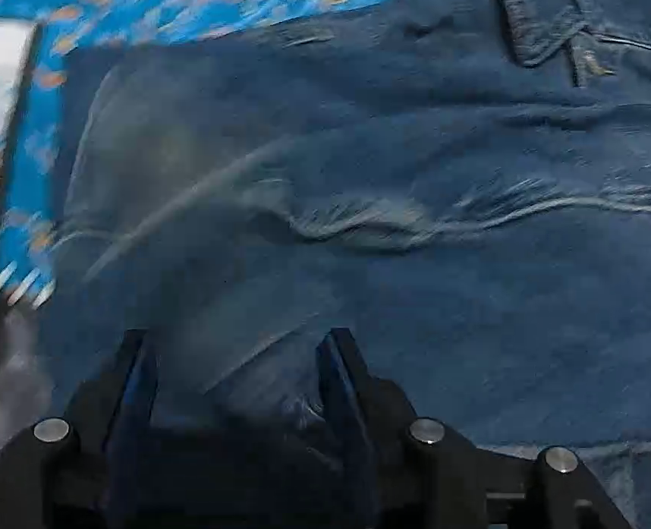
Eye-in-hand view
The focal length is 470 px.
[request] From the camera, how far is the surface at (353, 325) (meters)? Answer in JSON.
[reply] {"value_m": 0.14}
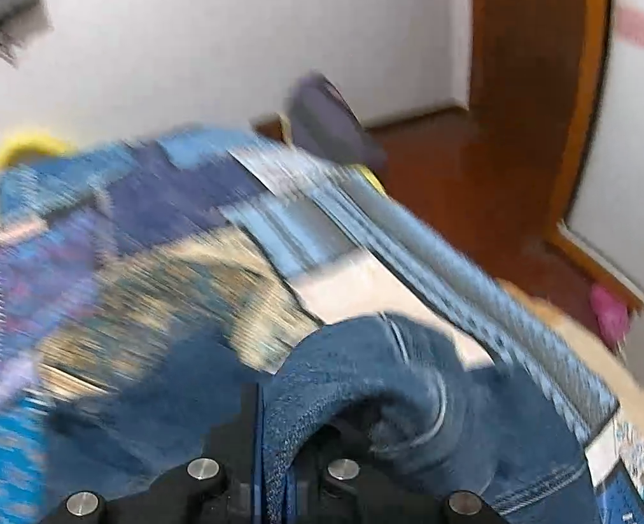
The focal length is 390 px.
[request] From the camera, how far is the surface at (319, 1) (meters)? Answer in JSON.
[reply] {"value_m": 1.36}
